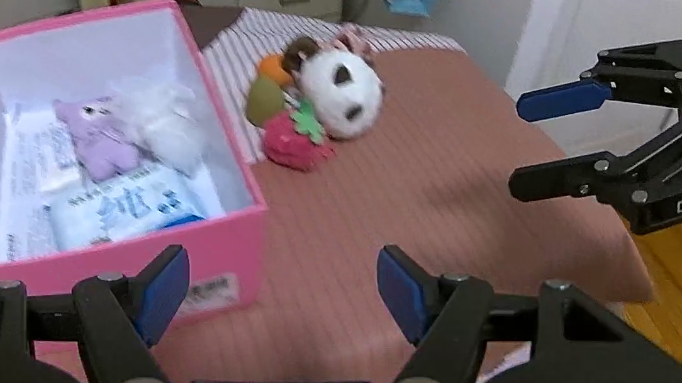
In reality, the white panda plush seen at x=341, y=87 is 6.9 cm wide.
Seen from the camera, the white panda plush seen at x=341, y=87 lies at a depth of 42.7 cm.
